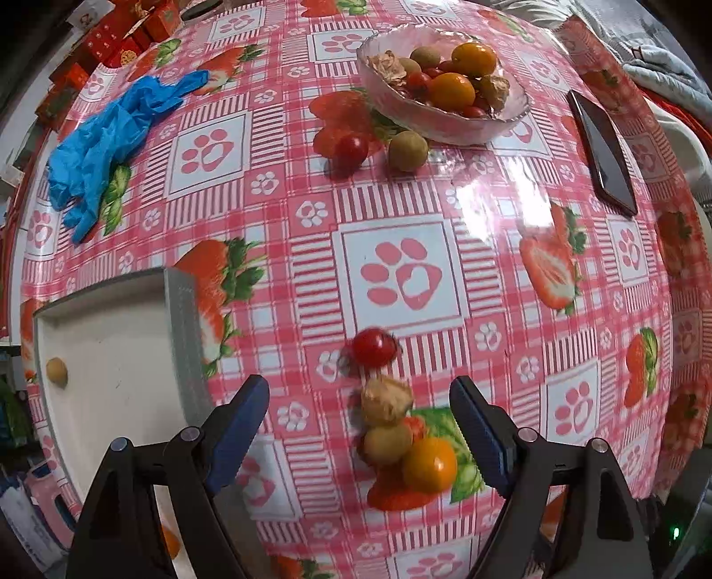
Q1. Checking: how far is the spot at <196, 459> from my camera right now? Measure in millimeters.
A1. 62 millimeters

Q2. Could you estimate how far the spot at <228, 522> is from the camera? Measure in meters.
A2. 0.117 meters

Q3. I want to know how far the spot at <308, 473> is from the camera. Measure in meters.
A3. 0.151 meters

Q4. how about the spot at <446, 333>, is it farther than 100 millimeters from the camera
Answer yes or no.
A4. Yes

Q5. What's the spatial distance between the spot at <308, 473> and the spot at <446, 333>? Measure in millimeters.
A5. 126 millimeters

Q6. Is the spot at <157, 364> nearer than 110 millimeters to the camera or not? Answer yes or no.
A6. No

